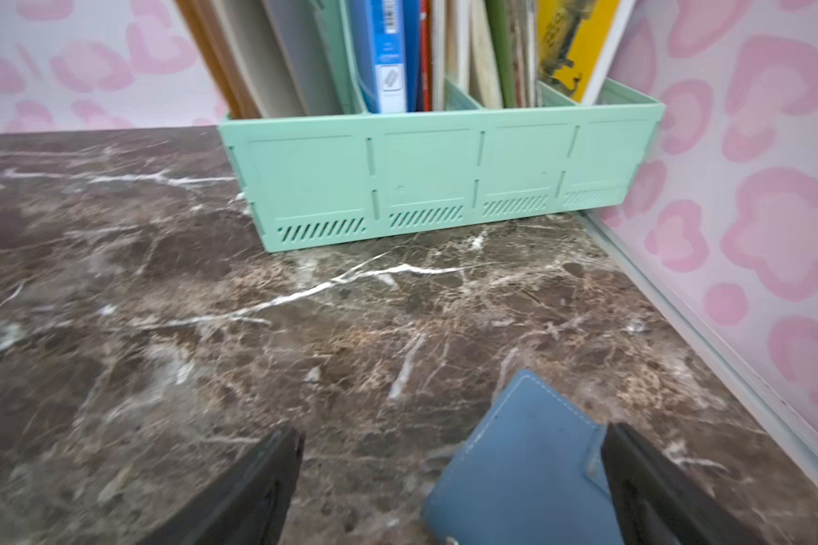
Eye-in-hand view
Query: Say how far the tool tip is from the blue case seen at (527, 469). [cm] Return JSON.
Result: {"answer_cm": 5}
